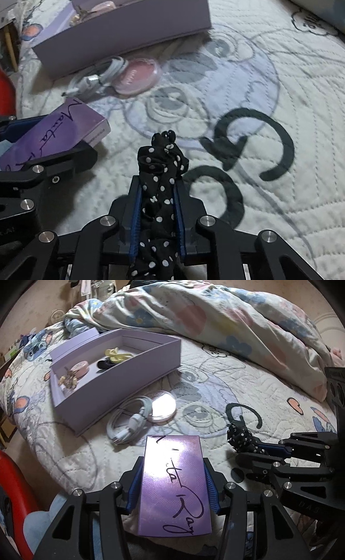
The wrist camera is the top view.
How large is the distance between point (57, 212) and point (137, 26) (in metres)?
0.202

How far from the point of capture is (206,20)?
205mm

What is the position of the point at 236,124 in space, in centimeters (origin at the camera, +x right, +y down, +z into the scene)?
(5.2, -1.2, 15.8)

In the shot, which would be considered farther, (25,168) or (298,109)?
(298,109)

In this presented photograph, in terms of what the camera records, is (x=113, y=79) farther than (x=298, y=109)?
Yes

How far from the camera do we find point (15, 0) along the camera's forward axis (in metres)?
0.864

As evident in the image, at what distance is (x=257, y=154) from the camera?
14.0cm

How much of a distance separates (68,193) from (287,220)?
158mm

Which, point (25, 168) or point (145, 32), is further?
point (145, 32)

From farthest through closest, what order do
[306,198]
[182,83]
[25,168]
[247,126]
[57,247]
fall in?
[182,83] > [247,126] > [306,198] > [25,168] > [57,247]

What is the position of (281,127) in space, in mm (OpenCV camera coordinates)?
(91, -9, 151)

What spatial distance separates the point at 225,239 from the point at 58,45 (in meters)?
0.248

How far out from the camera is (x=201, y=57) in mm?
209

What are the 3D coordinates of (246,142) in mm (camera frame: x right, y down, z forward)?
(56, 2, 148)

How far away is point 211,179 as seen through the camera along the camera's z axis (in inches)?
5.30

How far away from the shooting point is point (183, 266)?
0.103 m

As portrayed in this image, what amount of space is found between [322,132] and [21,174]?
22.0cm

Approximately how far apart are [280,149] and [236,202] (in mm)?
55

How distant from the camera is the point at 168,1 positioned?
0.180m

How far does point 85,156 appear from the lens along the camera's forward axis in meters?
0.128

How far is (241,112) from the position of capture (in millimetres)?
164

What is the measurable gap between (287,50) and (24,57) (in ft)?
1.396

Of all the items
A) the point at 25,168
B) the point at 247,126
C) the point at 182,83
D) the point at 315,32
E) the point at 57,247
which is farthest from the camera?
the point at 315,32
